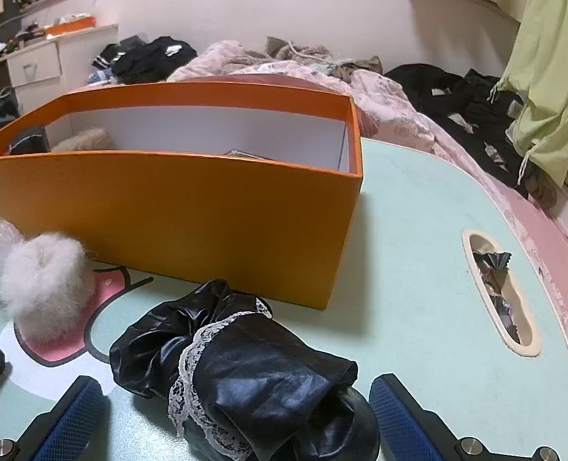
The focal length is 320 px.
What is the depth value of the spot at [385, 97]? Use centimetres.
82.5
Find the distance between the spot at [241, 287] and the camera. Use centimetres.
14.5
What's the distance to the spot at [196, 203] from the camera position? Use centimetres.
11.8
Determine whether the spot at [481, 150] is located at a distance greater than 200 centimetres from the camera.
no
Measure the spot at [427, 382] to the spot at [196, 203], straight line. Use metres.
0.121
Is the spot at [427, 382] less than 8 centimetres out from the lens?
no
